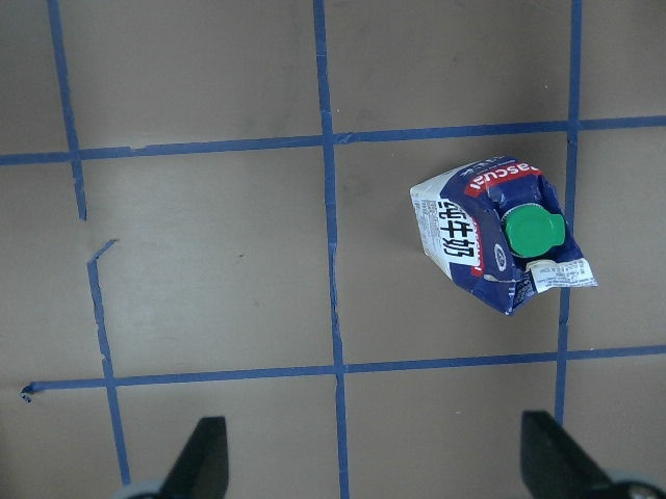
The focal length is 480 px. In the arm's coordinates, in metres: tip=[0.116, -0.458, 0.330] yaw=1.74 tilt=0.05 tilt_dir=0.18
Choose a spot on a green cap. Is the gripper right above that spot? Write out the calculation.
Green cap: pixel (533, 229)
Spot straight below the gripper: (348, 259)
Error right in the image ~ 0.108 m
Error up in the image ~ 0.051 m
Image right, in the arm's axes = (cos(yaw), sin(yaw)) = (cos(1.74), sin(1.74)) = (-0.168, 0.986)
Image up, in the arm's axes = (-sin(yaw), cos(yaw)) = (-0.986, -0.168)
Move = error right * image right + error up * image up = 0.108 * (-0.168, 0.986) + 0.051 * (-0.986, -0.168) = (-0.068, 0.098) m
New position = tip + move = (0.116, -0.458) + (-0.068, 0.098) = (0.048, -0.360) m
Distance to move = sqrt((-0.068)**2 + 0.098**2) = 0.119 m
Lined up (within 0.02 m)? 0.119 >= 0.02, so no
